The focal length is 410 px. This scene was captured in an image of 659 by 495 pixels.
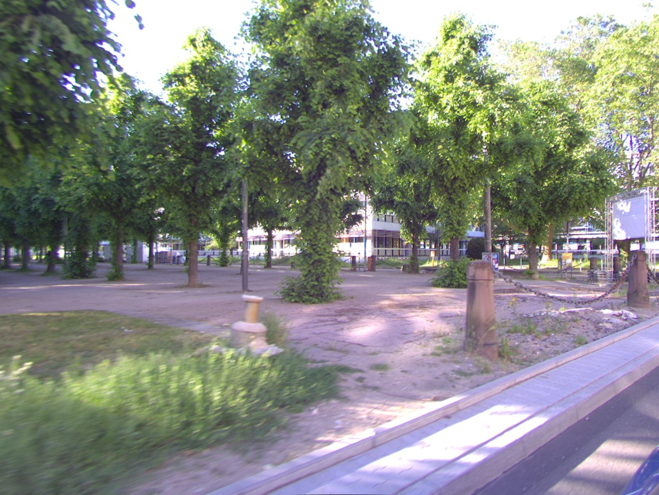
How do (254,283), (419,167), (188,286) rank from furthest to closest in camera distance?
(254,283) > (188,286) > (419,167)

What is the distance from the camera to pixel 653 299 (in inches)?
386

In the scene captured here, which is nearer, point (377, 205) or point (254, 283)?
point (254, 283)

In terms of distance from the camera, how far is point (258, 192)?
76.3 feet

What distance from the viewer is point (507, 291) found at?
12.2 m

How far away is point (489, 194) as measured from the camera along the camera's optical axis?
671 inches

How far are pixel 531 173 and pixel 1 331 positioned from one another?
60.6 feet

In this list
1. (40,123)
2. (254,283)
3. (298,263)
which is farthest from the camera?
(254,283)

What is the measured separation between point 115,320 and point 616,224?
18082mm

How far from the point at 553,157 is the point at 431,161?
25.2 ft

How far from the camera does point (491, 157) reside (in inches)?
595

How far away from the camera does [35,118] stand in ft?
22.3

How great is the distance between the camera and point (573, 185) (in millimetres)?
16985

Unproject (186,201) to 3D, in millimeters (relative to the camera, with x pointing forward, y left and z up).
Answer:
(15595, 5380, 1669)

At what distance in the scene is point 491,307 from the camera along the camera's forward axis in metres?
8.55

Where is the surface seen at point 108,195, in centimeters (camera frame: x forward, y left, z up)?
(1906, 1010, 228)

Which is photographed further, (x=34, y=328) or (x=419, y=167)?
(x=419, y=167)

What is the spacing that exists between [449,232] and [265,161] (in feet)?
24.5

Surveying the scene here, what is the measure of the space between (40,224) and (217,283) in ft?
64.7

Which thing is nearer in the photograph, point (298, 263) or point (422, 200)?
point (298, 263)

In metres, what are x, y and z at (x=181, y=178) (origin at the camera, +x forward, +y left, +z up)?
(14.26, 5.12, 2.29)

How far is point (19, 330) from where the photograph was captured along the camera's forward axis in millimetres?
6596

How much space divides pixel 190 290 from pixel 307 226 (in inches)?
224
